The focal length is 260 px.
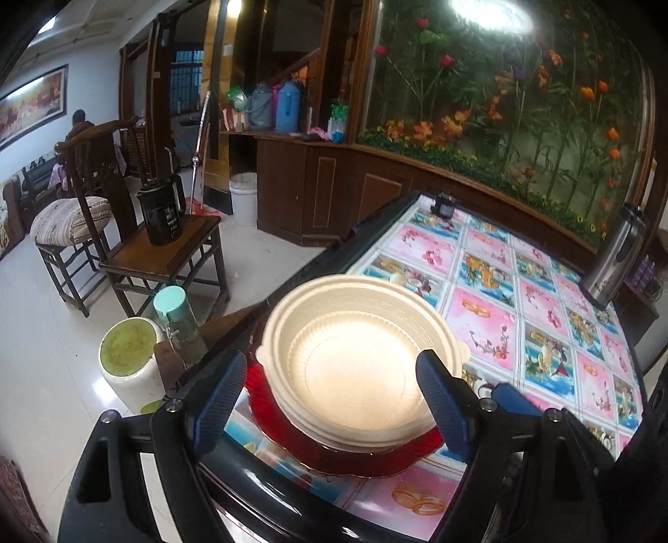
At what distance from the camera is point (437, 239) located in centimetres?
50.2

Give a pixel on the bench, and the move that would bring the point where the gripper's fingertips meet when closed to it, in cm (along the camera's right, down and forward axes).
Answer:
(493, 318), offset (24.9, 1.8, 20.5)

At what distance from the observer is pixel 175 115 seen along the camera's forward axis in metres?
2.917

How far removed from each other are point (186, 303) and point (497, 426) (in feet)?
1.423

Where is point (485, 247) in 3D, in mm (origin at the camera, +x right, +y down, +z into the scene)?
(360, -84, 515)

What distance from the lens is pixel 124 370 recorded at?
20.31 inches

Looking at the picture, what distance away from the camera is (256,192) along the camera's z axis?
168.2 centimetres

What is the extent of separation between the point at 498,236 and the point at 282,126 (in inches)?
54.49

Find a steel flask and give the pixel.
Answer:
(614,258)

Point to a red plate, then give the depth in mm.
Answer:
(359,457), 145 mm

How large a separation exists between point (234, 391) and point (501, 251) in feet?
2.066

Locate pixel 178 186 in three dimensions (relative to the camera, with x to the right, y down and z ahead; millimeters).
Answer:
(-585, -373, 815)

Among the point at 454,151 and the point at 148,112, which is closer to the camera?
the point at 454,151

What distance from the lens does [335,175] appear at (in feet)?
4.708

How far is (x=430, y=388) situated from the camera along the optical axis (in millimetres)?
95

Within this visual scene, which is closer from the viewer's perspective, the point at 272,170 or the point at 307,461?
the point at 307,461

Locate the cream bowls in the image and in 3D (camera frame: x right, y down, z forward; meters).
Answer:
[355,368], at (0.019, 0.065, 0.188)

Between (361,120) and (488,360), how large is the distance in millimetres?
1420

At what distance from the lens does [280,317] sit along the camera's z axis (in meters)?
0.180

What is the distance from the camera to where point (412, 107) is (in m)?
1.095

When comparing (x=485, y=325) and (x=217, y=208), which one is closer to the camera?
(x=485, y=325)
